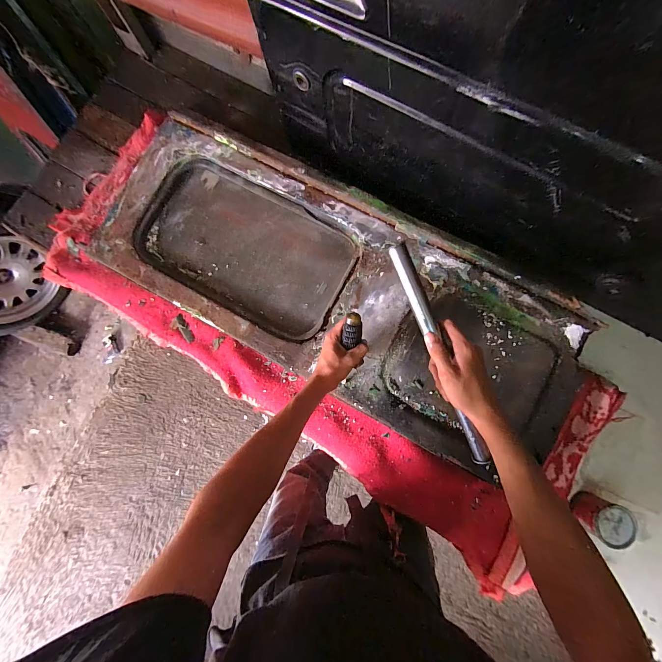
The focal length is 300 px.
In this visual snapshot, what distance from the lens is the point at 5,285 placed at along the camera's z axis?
4.141 ft

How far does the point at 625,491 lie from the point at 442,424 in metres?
0.393

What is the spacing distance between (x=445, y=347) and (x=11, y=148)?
1.601m

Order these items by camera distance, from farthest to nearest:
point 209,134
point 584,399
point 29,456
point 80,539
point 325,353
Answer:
point 29,456, point 80,539, point 209,134, point 584,399, point 325,353

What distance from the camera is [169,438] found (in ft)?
4.277

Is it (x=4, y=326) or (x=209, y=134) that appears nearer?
(x=209, y=134)

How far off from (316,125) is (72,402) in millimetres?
1669

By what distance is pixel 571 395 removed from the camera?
0.542 m

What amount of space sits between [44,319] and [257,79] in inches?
61.24

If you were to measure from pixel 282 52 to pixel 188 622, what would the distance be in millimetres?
719

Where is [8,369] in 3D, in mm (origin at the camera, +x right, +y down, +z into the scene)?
(-1596, 190, 1488)

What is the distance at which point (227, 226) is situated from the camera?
2.133 ft

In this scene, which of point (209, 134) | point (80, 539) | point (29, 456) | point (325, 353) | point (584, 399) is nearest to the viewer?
point (325, 353)

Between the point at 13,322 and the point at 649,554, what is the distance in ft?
7.416

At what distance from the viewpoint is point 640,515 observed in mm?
582

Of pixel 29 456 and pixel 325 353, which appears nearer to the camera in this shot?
pixel 325 353

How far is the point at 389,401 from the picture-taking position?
571 mm

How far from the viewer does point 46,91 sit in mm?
746

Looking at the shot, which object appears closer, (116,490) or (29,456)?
(116,490)

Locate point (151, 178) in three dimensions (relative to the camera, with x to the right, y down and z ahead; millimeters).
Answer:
(-390, -332, 653)

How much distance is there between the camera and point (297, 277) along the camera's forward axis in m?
0.628

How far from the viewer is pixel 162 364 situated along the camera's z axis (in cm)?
134.7

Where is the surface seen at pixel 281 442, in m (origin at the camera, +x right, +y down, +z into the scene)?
(-0.071, 0.158, 0.427)
